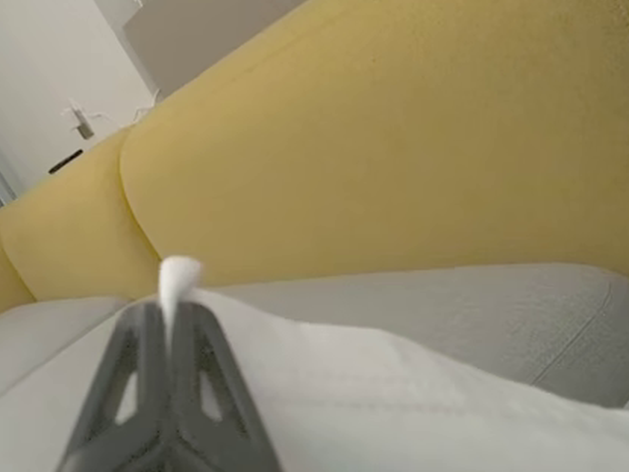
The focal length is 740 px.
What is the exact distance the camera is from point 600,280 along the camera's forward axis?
714mm

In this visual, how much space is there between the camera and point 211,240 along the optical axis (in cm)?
133.1

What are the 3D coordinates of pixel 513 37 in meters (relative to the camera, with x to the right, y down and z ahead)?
(0.173, -0.178, 0.716)

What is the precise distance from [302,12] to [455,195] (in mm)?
339

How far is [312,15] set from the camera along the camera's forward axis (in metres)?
0.958

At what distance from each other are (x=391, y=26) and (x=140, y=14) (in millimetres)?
1049

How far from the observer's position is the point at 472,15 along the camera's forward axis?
0.739m

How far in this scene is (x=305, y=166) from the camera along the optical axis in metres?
1.030

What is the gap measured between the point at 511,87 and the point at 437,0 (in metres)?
0.112

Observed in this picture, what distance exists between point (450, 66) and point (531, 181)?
0.138m

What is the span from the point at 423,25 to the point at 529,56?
11.9 centimetres

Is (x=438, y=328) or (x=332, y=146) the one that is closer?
(x=438, y=328)

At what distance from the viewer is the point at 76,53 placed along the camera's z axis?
197.4cm

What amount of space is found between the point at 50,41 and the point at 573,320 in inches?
70.57

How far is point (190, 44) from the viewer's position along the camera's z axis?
1.632 metres

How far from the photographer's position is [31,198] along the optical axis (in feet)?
6.991

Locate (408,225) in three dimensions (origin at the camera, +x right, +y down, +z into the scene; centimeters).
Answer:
(11.0, -1.2, 94.3)

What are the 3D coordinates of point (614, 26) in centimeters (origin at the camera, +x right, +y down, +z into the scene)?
(24.0, -17.1, 66.8)

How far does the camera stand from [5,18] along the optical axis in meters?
2.176

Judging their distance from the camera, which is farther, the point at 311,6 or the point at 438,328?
the point at 311,6
